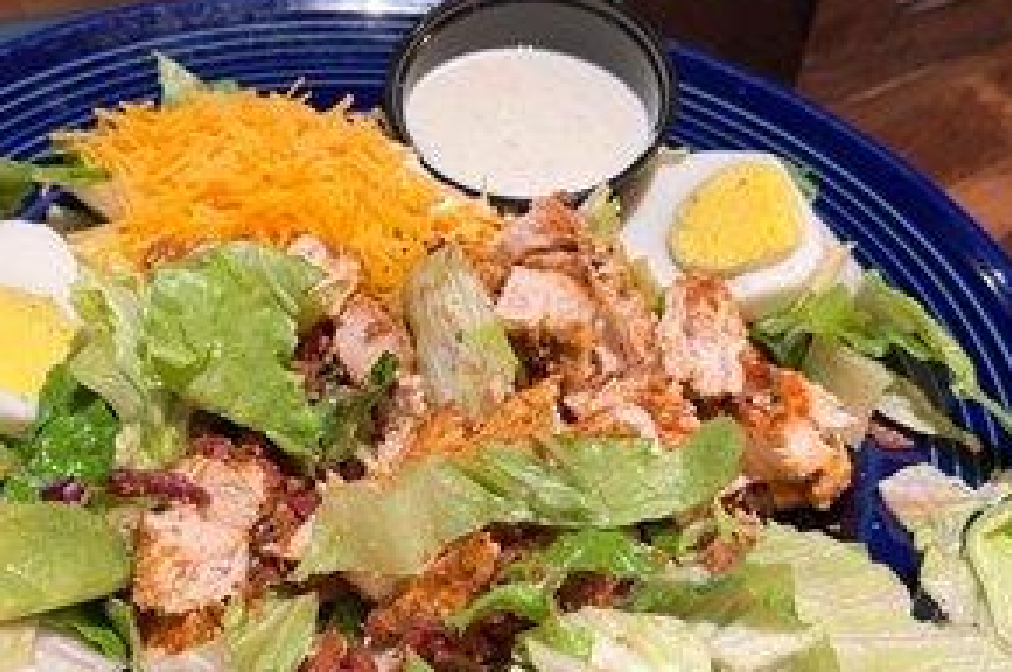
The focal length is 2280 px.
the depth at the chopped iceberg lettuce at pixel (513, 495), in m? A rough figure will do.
Roughly 0.44 m.
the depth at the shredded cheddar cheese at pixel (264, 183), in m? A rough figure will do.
Roughly 0.50 m.
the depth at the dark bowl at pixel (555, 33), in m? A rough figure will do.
Roughly 0.58 m.
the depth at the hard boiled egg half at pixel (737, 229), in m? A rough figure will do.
Roughly 0.52 m.
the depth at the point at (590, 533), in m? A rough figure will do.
Roughly 0.44 m.
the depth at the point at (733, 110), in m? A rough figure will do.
Roughly 0.56 m.
